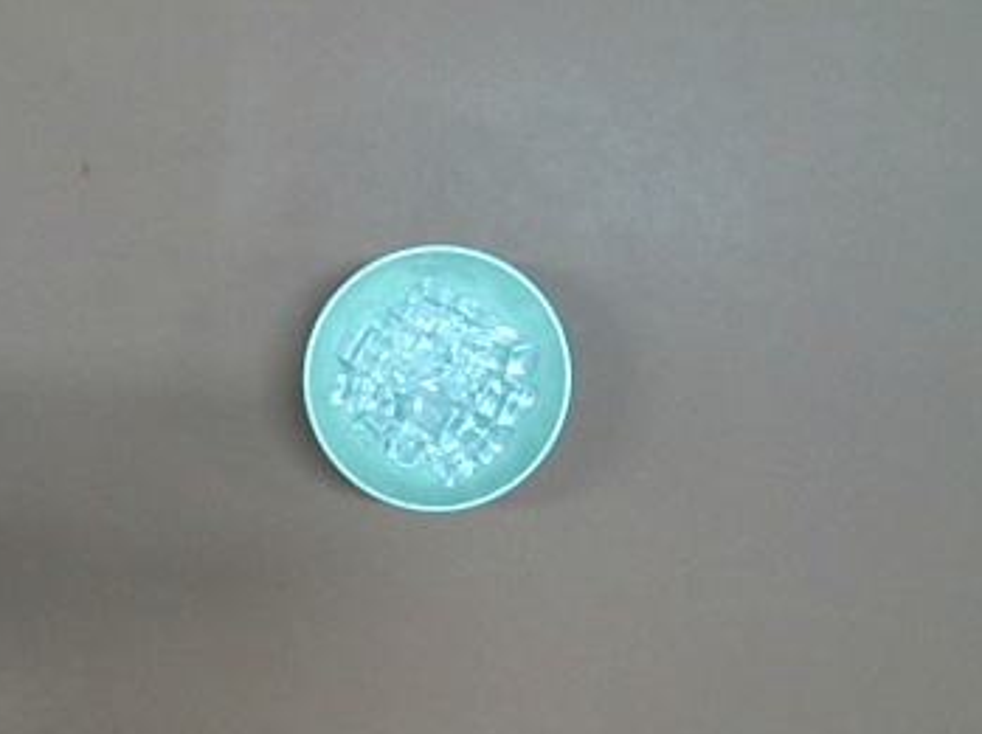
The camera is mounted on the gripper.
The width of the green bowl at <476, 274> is 13.8 cm.
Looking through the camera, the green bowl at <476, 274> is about 57.0 cm away.
